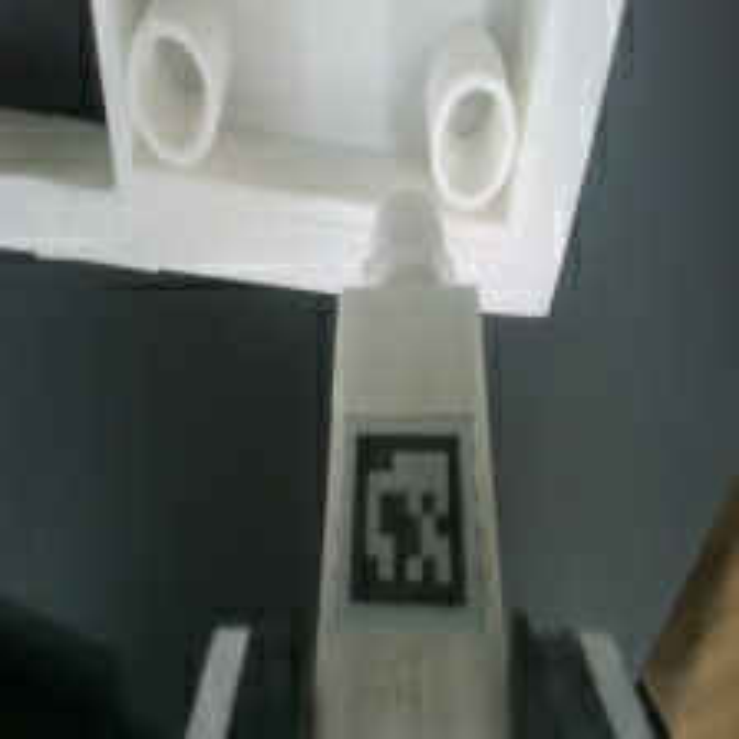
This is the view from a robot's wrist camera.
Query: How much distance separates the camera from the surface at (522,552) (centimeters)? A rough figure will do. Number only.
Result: 34
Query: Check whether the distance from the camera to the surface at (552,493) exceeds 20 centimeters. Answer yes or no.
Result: yes
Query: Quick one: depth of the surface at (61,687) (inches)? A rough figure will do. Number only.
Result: 16
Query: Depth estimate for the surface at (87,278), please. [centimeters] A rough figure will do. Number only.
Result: 26
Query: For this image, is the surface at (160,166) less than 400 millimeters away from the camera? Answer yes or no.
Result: yes
